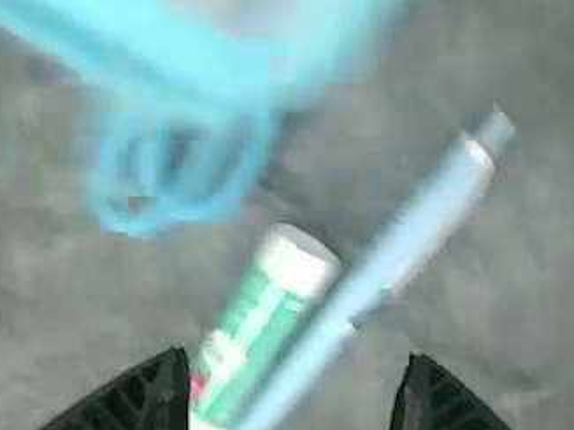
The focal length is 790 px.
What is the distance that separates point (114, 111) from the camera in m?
0.22

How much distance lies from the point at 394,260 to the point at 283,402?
0.06 m

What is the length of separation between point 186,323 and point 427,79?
99 millimetres

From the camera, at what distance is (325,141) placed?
22.4 centimetres

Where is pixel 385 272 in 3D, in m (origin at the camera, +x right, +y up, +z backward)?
(0.028, -0.017, -0.231)

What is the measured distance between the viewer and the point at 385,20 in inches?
8.46

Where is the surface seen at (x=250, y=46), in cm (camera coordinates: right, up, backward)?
(-1.0, 4.5, -21.5)

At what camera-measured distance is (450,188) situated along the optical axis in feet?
0.74

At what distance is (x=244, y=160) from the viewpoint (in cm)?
22.4

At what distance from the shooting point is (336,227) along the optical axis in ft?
0.76

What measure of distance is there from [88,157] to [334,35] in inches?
2.97

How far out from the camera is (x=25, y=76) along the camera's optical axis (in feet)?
0.70

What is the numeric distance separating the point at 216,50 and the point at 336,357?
9.9 centimetres

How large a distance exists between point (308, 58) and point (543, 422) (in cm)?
13.5

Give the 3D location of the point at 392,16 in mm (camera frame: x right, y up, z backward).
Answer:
(28, 52, -215)

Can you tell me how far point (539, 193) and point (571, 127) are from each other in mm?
20

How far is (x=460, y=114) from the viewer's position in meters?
0.22

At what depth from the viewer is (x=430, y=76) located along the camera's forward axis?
22.0cm
